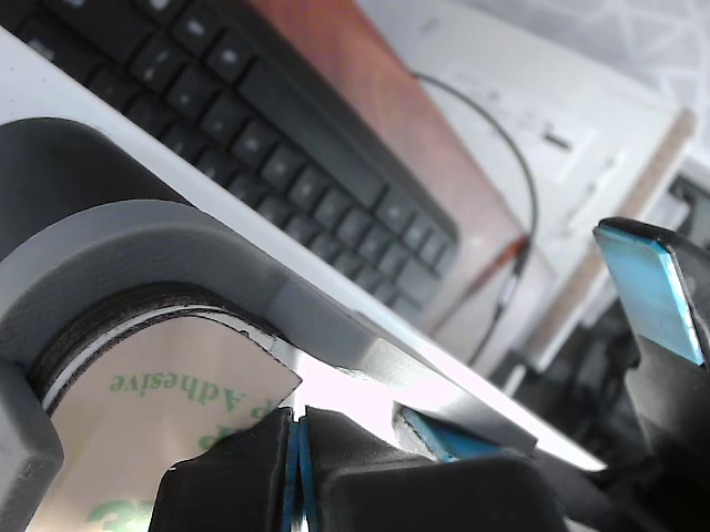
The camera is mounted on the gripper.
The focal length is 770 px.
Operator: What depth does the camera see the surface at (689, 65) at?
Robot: Roughly 208.6 cm from the viewpoint.
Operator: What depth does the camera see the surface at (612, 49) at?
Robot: Roughly 206.9 cm from the viewpoint.
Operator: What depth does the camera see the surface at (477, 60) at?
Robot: Roughly 202.4 cm from the viewpoint.
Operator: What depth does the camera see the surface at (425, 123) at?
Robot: Roughly 71.5 cm from the viewpoint.
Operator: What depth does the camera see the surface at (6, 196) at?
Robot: Roughly 11.2 cm from the viewpoint.
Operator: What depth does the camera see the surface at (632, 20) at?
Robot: Roughly 209.9 cm from the viewpoint.
